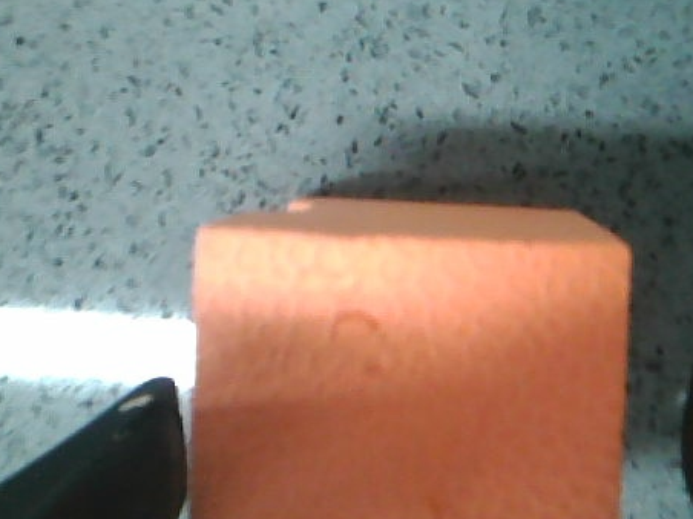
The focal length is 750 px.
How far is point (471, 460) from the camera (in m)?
0.105
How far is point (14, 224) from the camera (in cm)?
16.9
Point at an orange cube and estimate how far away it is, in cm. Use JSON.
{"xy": [408, 429], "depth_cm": 10.5}
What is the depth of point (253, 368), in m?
0.105
